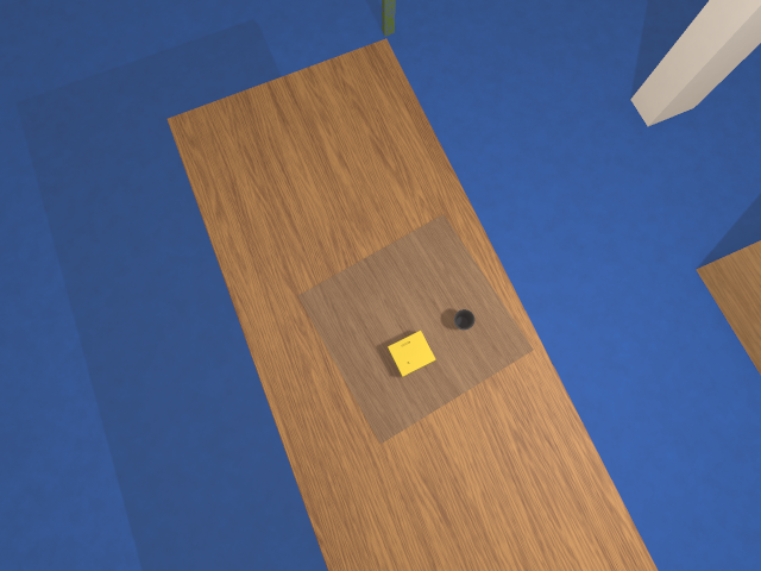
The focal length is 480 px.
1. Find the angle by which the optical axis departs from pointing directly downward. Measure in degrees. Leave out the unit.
14
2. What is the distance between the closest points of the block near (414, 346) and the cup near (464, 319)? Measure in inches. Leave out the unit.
3
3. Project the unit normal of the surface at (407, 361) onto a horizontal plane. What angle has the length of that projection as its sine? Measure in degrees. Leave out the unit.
0
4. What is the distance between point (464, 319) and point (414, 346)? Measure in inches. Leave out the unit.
5
